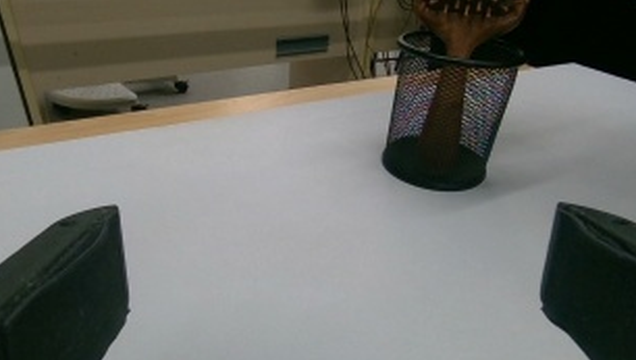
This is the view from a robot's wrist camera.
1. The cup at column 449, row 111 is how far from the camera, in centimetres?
31.9 centimetres
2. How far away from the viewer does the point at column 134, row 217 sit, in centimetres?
28.9 centimetres
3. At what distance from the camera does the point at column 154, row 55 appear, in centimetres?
138.8 centimetres
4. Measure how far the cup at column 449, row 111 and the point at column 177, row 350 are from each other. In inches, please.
9.1 inches
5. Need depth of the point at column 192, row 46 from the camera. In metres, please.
1.435 metres
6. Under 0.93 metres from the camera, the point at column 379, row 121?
Yes
